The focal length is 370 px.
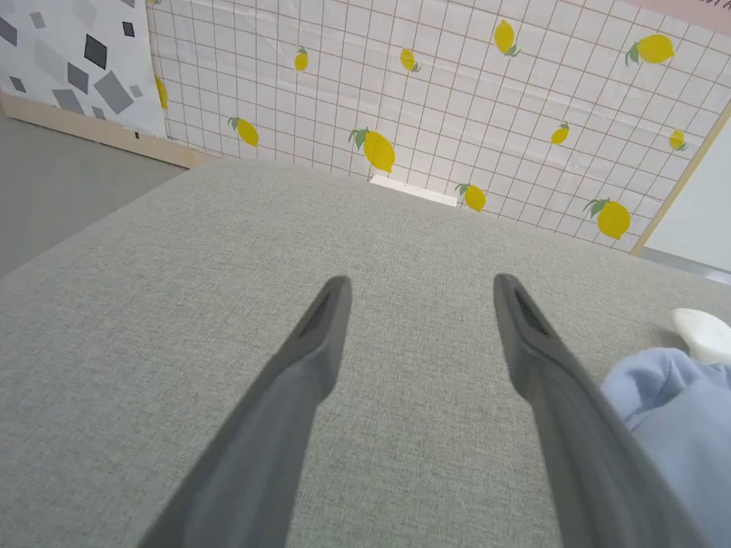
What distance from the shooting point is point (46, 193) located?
0.970 metres

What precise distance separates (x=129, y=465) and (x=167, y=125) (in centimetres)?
108.3

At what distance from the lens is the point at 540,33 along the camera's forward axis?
2.228 ft

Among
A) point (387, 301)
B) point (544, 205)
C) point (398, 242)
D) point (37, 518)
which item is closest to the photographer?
point (37, 518)

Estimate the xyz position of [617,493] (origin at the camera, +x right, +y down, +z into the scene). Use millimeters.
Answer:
(42, 37, 58)

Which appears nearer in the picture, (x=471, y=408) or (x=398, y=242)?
(x=471, y=408)

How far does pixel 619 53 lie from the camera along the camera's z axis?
25.89 inches

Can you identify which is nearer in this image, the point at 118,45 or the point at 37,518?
the point at 37,518

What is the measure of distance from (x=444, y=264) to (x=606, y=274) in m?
0.171

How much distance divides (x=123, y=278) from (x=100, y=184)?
949mm

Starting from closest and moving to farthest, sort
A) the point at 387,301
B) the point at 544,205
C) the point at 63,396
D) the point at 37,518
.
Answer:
the point at 37,518 → the point at 63,396 → the point at 387,301 → the point at 544,205

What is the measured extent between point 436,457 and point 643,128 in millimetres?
866

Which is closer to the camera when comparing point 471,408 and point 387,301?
point 471,408

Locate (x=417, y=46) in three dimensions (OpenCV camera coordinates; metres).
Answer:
(0.108, -0.480, 0.758)

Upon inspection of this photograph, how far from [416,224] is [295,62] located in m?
0.687

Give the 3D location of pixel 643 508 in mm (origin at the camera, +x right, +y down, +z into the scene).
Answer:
(43, 37, 54)

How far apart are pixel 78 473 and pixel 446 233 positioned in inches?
11.82

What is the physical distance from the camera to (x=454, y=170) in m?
0.891

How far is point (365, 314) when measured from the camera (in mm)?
253

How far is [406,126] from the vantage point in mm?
864

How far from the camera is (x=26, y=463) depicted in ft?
0.563

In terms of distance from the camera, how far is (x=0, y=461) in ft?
0.563

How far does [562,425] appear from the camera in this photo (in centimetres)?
7.4
